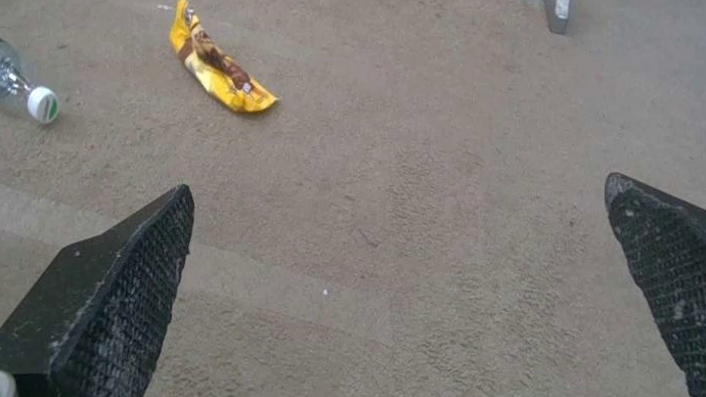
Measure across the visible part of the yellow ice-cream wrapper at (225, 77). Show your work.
True size ≈ 19.4 cm
Opposite edges: (174, 20), (257, 112)
Size in the image = √((257 − 174)² + (112 − 20)²) = 124 px
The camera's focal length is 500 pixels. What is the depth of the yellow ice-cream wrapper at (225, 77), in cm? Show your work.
Depth = focal length × true size / size in the image = 500 × 19.4 / 124 = 78.2 cm
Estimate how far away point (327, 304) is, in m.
0.519
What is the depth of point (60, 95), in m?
0.682
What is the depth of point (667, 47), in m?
1.134
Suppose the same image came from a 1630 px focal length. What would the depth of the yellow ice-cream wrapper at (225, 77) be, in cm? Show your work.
Depth = focal length × true size / size in the image = 1630 × 19.4 / 124 = 255.0 cm
